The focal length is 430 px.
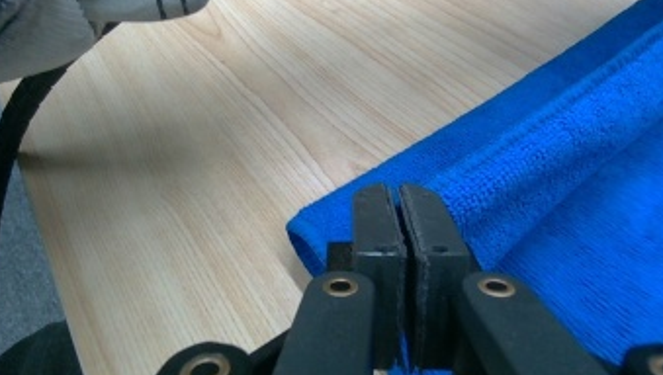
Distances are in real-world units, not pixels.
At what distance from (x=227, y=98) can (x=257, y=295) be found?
0.119 metres

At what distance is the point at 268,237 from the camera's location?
0.583 feet

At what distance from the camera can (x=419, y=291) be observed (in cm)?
7.5

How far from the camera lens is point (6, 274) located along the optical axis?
942 millimetres

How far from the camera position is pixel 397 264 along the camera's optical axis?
0.076m

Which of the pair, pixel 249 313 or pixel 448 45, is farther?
pixel 448 45

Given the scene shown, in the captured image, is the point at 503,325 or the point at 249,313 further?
the point at 249,313

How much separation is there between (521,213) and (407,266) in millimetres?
84

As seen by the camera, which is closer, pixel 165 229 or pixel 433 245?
pixel 433 245

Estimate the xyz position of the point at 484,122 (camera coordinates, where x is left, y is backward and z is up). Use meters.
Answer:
(-0.073, -0.201, 0.032)

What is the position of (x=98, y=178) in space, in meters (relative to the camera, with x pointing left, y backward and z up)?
(0.111, -0.210, 0.004)

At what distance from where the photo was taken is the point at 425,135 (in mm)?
202

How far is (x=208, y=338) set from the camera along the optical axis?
15.5 centimetres

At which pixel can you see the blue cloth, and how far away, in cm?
(624, 200), 16.6 cm

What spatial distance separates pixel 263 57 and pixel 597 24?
0.197 metres

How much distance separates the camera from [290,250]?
0.566ft

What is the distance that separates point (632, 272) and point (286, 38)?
21.9 centimetres

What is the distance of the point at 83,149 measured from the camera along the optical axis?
0.734 ft
